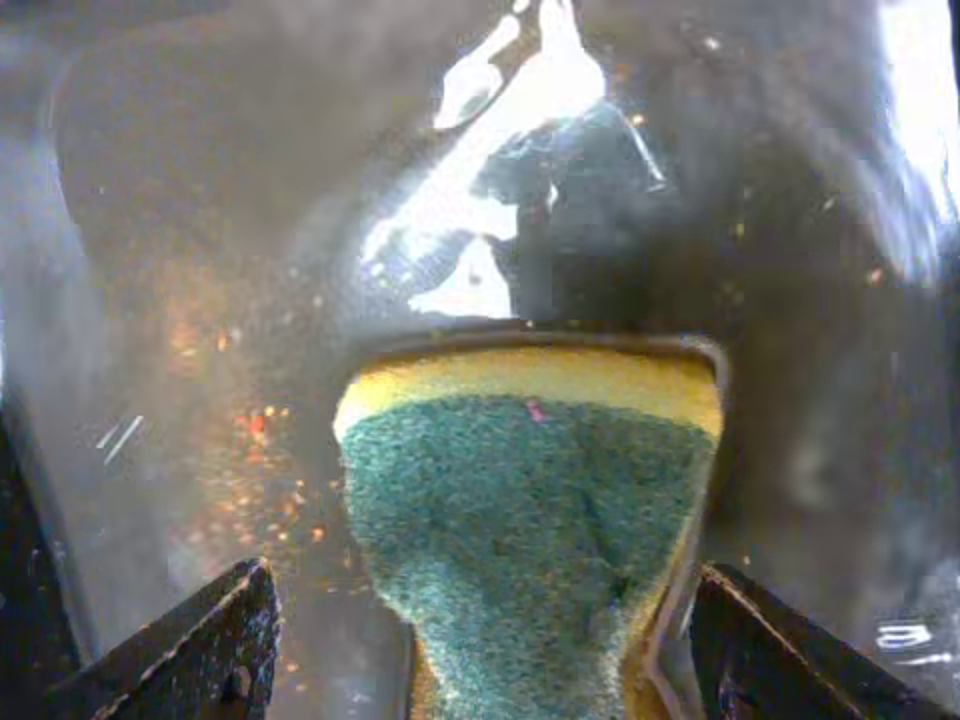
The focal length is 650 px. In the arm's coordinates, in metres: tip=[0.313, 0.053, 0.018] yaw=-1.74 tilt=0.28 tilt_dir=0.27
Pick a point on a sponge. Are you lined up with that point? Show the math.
Sponge: pixel (529, 499)
Spot straight below the gripper: (480, 595)
Error right in the image ≈ 0.006 m
Error up in the image ≈ 0.017 m
Image right, in the arm's axes = (cos(yaw), sin(yaw)) = (cos(-1.74), sin(-1.74)) = (-0.168, -0.986)
Image up, in the arm's axes = (-sin(yaw), cos(yaw)) = (0.986, -0.168)
Move = error right · image right + error up · image up = 0.006 · (-0.168, -0.986) + 0.017 · (0.986, -0.168) = (0.016, -0.009) m
Target = tip + move = (0.313, 0.053) + (0.016, -0.009) = (0.329, 0.044) m
Length of the move = √(0.016² + (-0.009)²) = 0.018 m
Lined up (within 0.02 m)? 0.018 < 0.02, so yes
